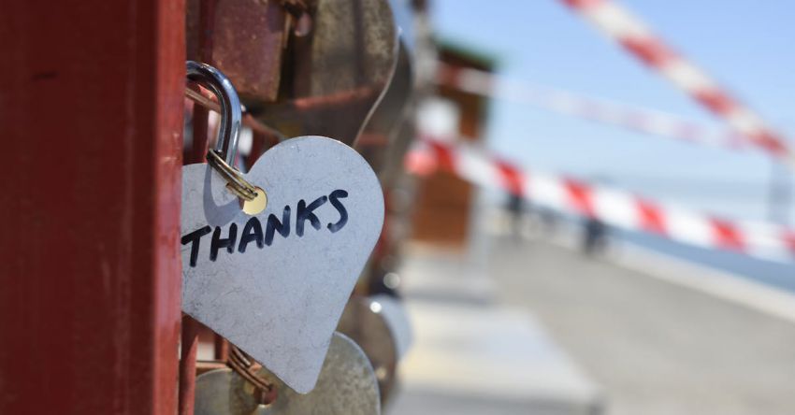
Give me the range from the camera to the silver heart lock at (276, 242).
318 millimeters
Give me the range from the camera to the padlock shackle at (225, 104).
328 millimeters
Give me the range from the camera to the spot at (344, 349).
349 millimeters
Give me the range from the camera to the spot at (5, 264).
291 millimeters
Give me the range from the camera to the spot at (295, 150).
318 millimeters
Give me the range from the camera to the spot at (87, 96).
286 millimeters
